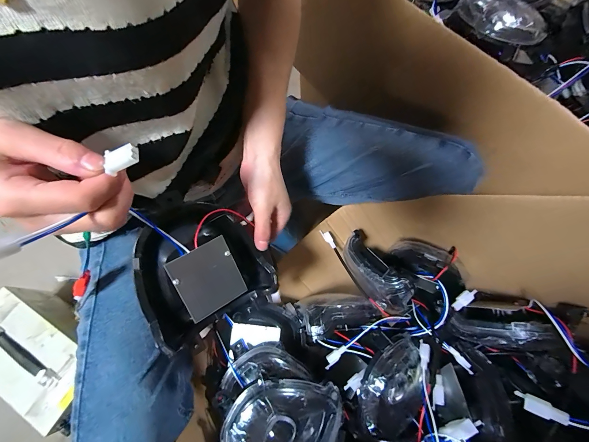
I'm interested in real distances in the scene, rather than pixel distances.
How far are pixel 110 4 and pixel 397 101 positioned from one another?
0.356m

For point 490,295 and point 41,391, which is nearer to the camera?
point 490,295

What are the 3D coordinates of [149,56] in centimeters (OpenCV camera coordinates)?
(-8.8, -10.0, 16.8)

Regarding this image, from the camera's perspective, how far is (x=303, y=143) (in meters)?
0.391

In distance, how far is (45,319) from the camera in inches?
23.21

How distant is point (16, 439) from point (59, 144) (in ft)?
3.101

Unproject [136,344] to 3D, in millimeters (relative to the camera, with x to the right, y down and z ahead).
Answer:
(-171, 133, 299)

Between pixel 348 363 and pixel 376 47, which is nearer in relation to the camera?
pixel 376 47

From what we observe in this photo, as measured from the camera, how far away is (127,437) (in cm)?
25.9

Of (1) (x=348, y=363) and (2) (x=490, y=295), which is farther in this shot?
(1) (x=348, y=363)

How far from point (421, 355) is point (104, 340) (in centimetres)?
37.6

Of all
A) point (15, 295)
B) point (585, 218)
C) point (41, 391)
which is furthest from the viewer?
point (15, 295)

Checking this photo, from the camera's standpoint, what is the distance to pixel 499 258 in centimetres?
36.5

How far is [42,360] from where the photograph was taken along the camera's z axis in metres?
0.558

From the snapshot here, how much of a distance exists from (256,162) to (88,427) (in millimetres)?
299

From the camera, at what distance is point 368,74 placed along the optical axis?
16.41 inches

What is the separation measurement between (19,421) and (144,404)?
76.9cm

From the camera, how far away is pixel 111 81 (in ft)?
0.567

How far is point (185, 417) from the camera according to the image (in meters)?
0.320

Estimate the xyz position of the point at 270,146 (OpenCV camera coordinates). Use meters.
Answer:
(-0.026, -0.081, 0.300)

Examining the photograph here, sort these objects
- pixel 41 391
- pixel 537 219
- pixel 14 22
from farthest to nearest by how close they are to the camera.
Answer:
pixel 41 391
pixel 537 219
pixel 14 22

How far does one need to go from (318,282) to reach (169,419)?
0.290 m

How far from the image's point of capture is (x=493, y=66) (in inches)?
11.96
